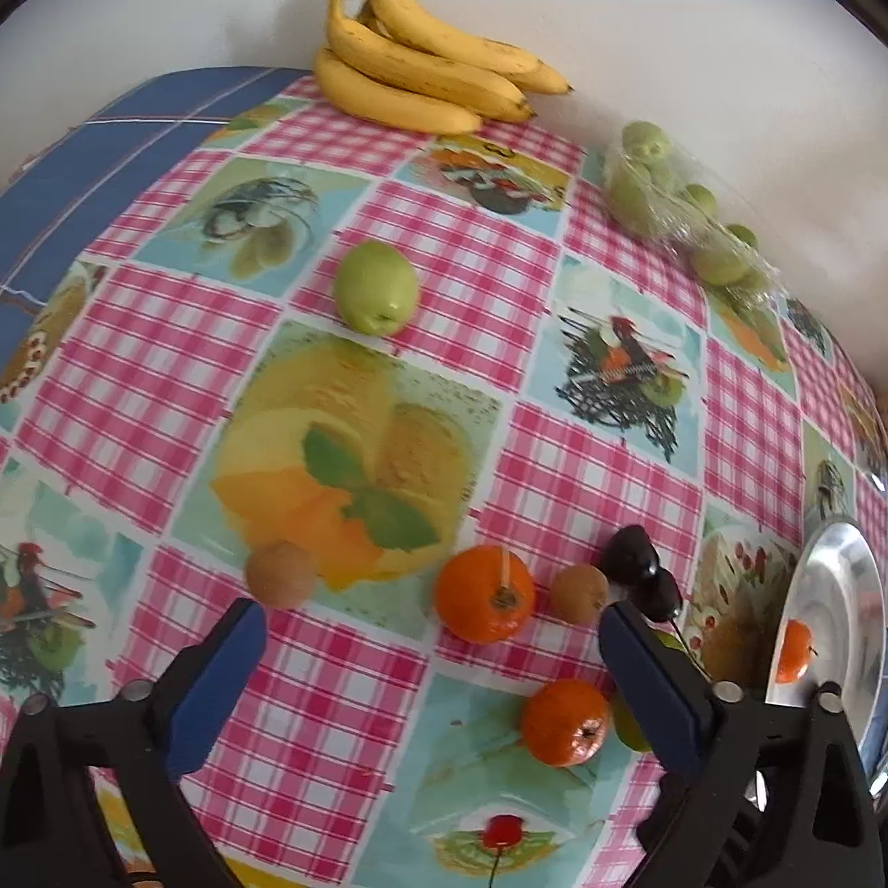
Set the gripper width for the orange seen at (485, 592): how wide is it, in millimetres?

37

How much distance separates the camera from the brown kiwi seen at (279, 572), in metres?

0.138

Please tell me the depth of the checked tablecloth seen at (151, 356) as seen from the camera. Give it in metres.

0.171

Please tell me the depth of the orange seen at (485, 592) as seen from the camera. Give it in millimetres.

139

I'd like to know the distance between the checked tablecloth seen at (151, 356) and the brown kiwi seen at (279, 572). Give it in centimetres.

13.3

